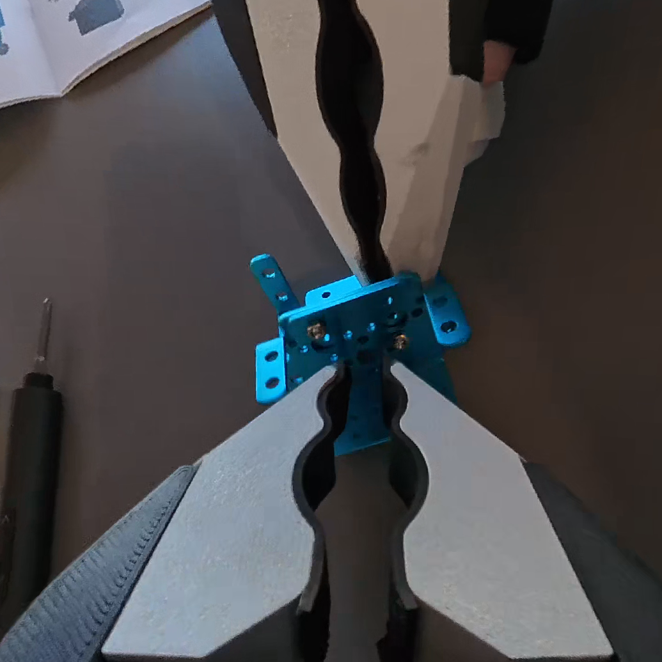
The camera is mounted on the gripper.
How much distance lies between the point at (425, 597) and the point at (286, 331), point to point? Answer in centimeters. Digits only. 9.5
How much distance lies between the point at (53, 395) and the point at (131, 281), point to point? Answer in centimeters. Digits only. 5.3
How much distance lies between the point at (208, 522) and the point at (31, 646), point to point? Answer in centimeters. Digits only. 2.8
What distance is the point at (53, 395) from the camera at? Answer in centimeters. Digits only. 19.4
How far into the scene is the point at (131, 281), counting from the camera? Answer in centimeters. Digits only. 21.8
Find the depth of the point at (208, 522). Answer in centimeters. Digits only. 8.1
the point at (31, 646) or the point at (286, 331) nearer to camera point at (31, 646)
